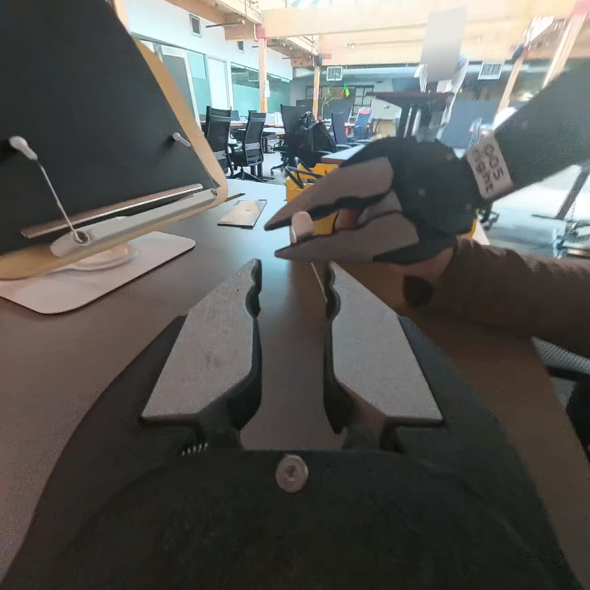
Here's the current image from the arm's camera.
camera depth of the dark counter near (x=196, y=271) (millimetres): 370
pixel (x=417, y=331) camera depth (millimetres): 88
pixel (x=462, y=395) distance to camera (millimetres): 69
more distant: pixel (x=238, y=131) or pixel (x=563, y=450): pixel (x=238, y=131)
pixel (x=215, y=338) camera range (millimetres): 85
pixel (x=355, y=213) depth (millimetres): 221
